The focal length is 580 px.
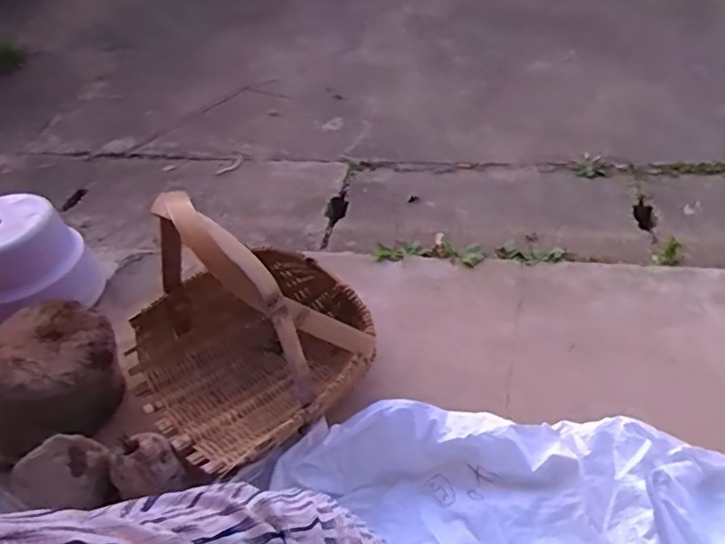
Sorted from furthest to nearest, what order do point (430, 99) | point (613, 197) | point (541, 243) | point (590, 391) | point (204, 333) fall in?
point (430, 99) > point (613, 197) > point (541, 243) > point (204, 333) > point (590, 391)

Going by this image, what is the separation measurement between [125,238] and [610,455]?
1257 millimetres

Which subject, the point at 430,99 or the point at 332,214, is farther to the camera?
the point at 430,99

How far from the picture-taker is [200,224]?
0.842 metres

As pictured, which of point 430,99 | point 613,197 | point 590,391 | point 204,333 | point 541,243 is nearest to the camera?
point 590,391

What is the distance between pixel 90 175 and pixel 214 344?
0.844 meters

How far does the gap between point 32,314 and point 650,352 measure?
3.780 feet

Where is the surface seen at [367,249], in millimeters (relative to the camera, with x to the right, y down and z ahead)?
(15, -56, 1460)

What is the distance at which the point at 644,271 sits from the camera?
1.276 metres

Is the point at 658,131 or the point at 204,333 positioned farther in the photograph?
the point at 658,131

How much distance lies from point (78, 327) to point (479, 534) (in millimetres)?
765

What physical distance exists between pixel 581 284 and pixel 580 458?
47.6cm

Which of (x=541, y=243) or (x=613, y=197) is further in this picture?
(x=613, y=197)

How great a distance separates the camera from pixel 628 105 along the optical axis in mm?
2060

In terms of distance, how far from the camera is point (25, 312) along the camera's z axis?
1.099 meters

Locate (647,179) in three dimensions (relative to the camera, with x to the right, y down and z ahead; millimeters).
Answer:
(796, -259, 1585)

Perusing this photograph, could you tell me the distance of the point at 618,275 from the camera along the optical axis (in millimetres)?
1270

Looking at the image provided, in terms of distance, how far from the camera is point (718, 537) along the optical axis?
844mm

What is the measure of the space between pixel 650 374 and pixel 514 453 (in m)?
0.355

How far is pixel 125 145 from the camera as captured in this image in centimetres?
192.9

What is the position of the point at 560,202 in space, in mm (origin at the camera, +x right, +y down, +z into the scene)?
(529, -186, 1525)

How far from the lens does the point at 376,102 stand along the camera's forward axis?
6.368 feet

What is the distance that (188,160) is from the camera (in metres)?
1.857
